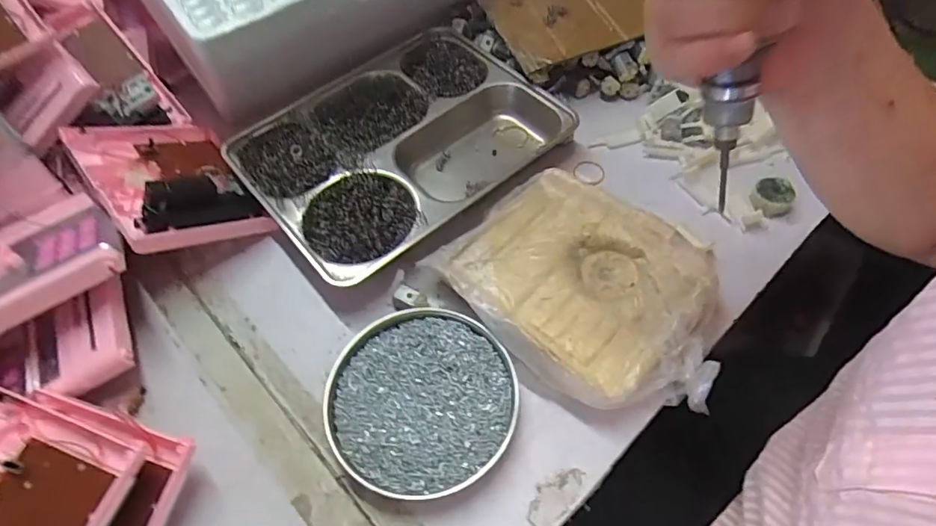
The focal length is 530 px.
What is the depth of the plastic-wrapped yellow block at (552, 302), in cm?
42.1
